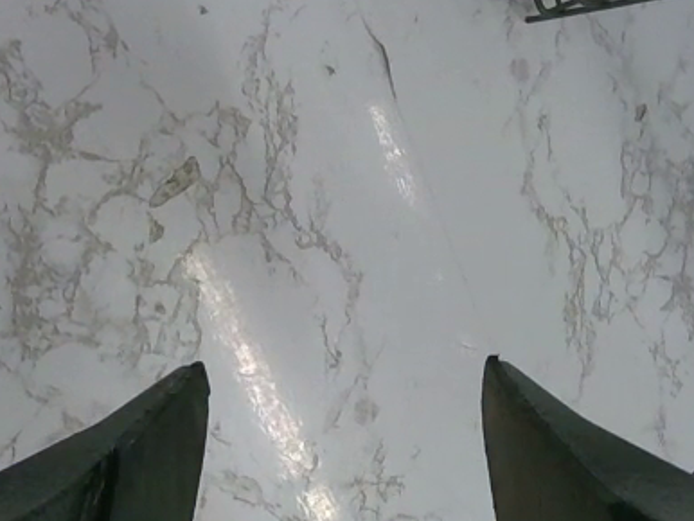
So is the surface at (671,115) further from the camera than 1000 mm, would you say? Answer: no
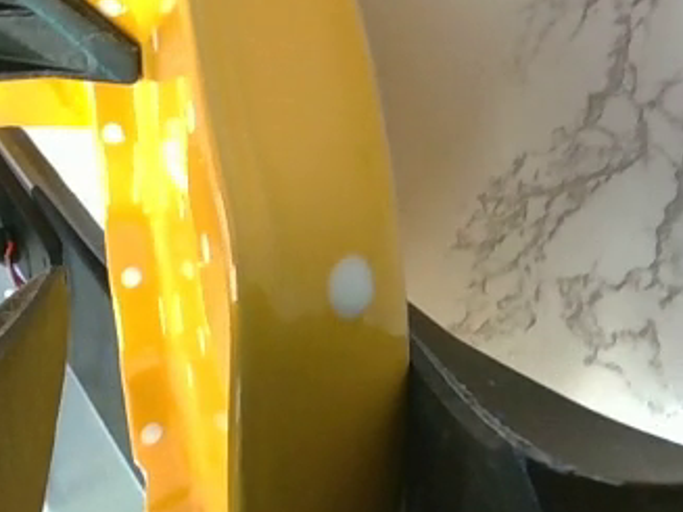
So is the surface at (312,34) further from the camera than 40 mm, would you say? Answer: yes
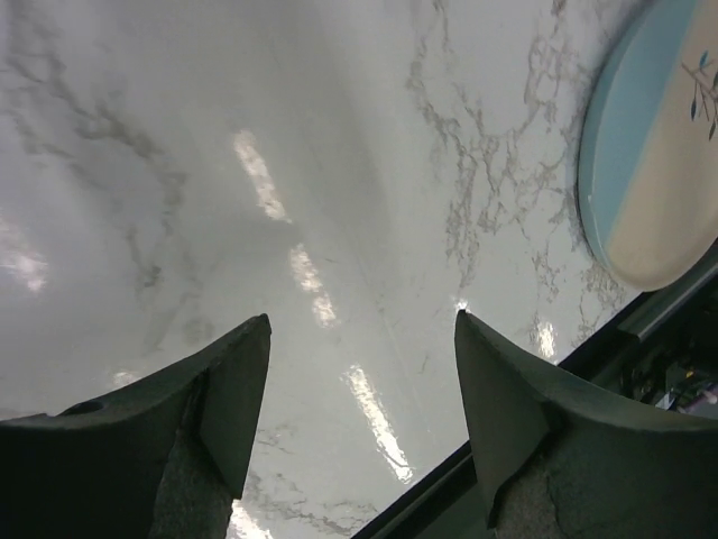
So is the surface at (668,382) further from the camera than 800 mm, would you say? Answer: no
